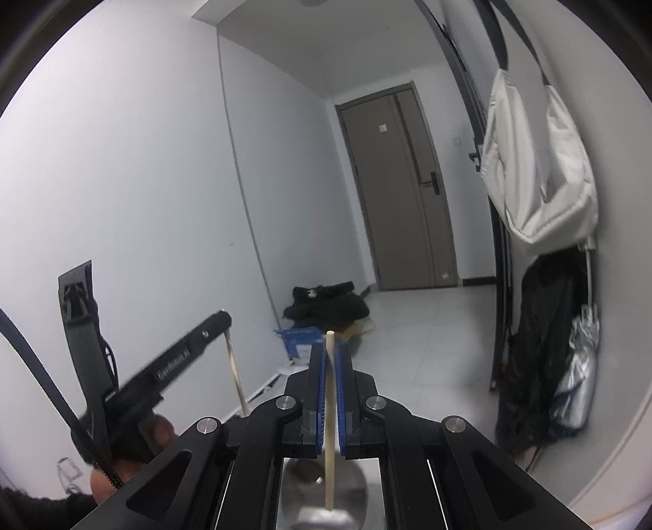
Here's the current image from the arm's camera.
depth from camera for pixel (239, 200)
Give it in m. 1.33 m
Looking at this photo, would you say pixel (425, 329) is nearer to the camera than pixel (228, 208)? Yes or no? no
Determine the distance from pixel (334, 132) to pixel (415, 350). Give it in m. 2.22 m
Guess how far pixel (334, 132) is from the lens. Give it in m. 2.45 m
